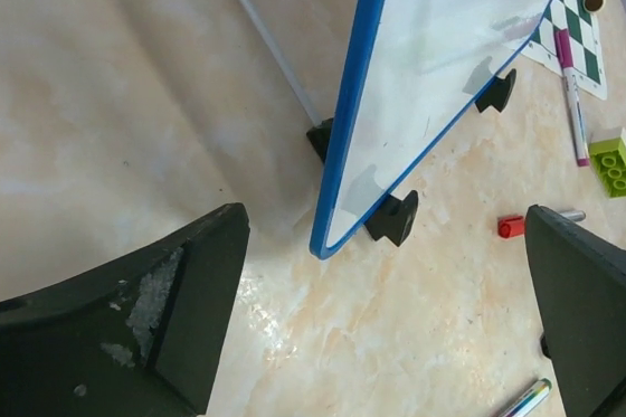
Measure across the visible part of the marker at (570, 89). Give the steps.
Physical size ≈ 13.8 cm
Endpoints: (560, 31), (583, 165)
Size in the image = sqrt((583 - 560)^2 + (165 - 31)^2) = 136 px
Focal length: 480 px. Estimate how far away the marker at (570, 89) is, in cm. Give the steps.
Distance from the camera = focal length * physical size / size in the image = 480 * 13.8 / 136 = 48.7 cm
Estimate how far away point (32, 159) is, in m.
0.160
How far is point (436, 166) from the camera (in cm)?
31.5
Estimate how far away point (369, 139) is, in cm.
17.4
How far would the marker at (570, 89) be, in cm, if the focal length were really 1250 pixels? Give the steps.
Distance from the camera = focal length * physical size / size in the image = 1250 * 13.8 / 136 = 126.8 cm
